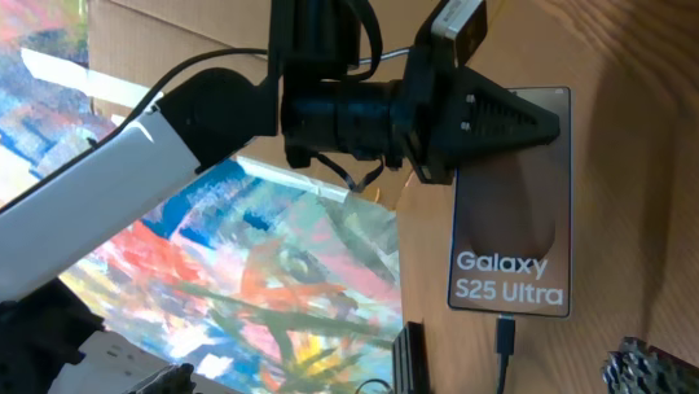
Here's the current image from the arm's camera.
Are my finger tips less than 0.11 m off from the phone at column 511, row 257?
no
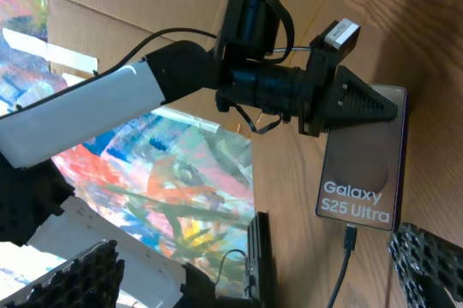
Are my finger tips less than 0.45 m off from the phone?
yes
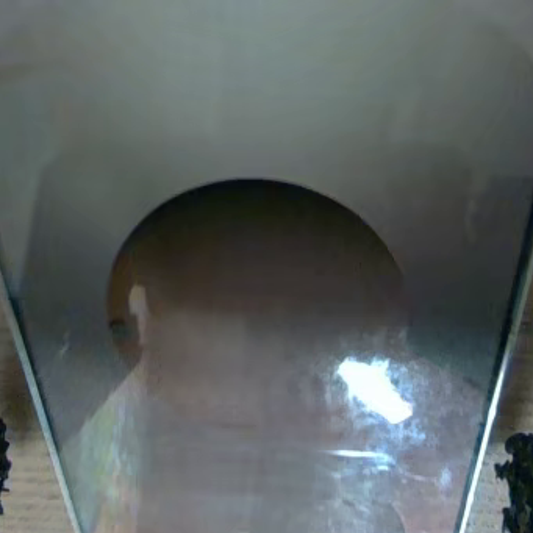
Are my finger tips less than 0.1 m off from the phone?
yes
